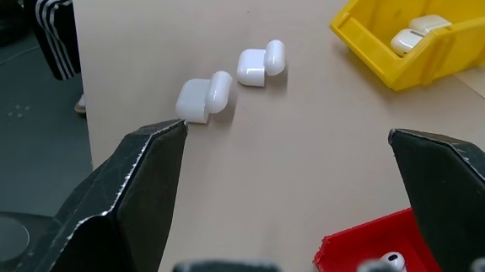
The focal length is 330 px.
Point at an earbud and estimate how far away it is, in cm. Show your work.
Pixel: (255, 62)
Edges: (239, 63), (284, 63)
Span in pixels = 284 - 239 = 45 px
Actual span ≈ 4.7 cm
Distance from the camera = focal length × actual span / span in pixels = 330 × 4.7 / 45 = 34.5 cm
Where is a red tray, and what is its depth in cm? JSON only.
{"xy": [343, 250], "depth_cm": 21.6}
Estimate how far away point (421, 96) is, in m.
0.339
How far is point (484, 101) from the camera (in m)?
0.339
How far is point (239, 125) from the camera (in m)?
0.310
